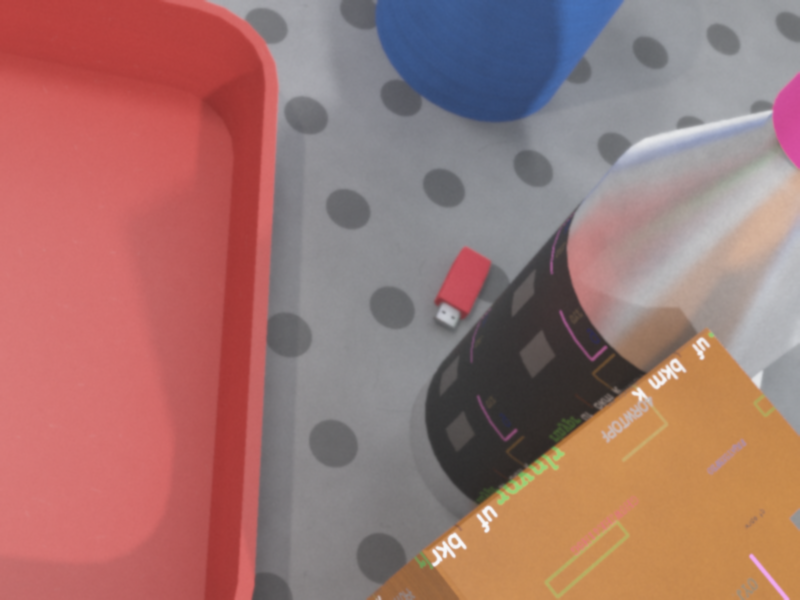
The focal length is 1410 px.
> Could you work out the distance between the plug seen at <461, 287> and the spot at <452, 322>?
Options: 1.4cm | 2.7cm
1.4cm
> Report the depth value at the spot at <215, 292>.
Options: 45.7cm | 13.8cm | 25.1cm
45.7cm
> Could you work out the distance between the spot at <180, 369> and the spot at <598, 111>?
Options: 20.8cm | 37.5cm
20.8cm
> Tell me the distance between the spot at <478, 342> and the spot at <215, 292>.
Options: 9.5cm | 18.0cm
9.5cm
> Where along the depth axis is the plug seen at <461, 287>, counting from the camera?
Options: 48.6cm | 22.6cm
48.6cm
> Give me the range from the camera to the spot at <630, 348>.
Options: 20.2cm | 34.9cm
34.9cm
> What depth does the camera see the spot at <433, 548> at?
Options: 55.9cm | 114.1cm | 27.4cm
27.4cm
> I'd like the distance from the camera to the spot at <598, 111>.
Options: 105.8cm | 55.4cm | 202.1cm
55.4cm
